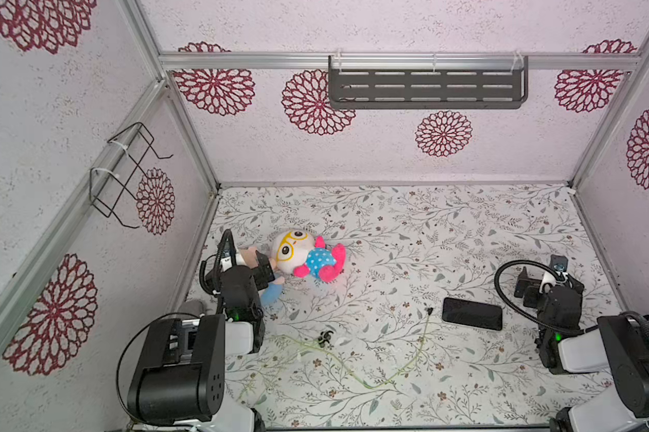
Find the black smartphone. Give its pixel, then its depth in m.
(452, 307), 0.966 m
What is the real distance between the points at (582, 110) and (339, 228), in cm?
76.9
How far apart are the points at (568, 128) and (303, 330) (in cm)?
93.4
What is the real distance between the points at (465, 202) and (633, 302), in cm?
52.2
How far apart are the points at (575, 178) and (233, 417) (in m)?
1.18
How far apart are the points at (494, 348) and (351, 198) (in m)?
0.60
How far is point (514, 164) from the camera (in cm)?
123.5
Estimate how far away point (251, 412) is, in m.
0.67
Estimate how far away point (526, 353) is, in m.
0.89
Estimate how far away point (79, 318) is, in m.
0.72
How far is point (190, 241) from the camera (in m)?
1.15
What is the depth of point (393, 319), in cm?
94.6
